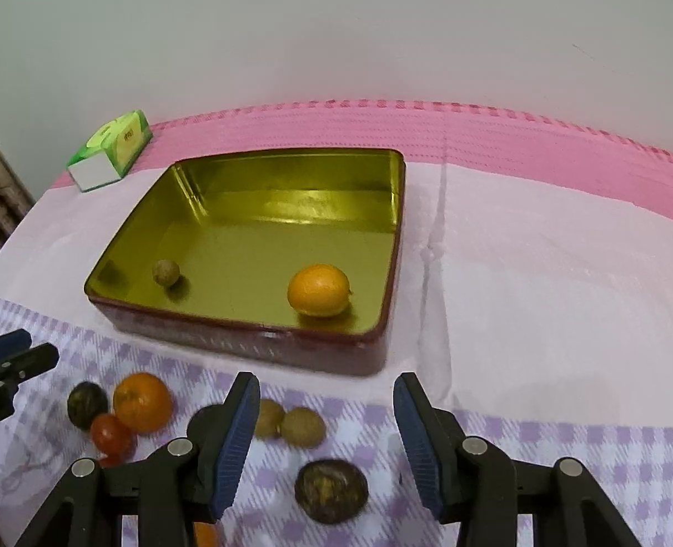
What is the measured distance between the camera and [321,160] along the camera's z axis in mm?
291

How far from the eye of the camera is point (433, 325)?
0.216 meters

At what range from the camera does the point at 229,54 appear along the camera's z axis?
0.424 meters

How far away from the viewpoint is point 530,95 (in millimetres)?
365

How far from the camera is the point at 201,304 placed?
256mm

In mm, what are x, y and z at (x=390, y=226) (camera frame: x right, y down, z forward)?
(45, -39, 281)

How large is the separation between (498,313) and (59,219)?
1.910 feet

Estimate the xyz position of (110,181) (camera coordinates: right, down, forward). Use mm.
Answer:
(-341, -145, 426)

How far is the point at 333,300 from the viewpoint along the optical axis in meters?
0.209

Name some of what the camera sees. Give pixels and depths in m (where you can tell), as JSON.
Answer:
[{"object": "green box", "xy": [112, 149], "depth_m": 0.398}, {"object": "orange", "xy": [320, 290], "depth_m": 0.208}, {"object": "tin", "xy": [392, 227]}]

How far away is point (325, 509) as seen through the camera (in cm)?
13.8

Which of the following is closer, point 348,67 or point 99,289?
point 99,289

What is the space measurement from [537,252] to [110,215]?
475 mm

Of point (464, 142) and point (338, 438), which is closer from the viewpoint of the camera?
point (338, 438)

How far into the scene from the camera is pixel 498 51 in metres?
0.338

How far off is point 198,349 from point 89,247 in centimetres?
24.3

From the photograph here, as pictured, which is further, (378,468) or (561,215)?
(561,215)

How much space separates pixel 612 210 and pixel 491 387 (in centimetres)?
25.0
